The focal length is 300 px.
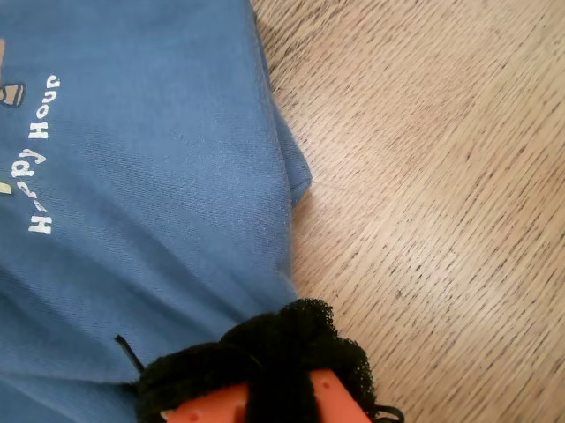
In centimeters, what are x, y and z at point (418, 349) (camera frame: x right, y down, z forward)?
(6.0, 5.2, 11.3)

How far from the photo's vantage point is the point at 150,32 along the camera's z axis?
12.9 centimetres

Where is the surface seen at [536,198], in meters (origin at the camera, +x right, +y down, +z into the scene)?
(0.110, -0.005, 0.117)

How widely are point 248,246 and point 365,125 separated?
0.257ft

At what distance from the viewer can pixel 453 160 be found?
0.126m

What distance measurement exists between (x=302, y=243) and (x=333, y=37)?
0.333ft

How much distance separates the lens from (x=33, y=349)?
0.366ft

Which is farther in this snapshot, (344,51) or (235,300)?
(344,51)

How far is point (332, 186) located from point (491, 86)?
81 millimetres

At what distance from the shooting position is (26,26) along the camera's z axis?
146 millimetres

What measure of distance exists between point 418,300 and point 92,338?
0.124 metres

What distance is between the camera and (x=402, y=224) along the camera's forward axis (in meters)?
0.124

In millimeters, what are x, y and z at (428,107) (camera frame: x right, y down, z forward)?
(75, -45, 132)

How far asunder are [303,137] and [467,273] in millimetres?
86

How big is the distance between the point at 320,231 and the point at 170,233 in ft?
0.202

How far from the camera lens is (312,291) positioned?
0.402 ft

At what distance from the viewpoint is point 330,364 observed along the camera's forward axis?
82 millimetres

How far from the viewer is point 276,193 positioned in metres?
0.106

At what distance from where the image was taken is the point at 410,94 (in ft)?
0.441
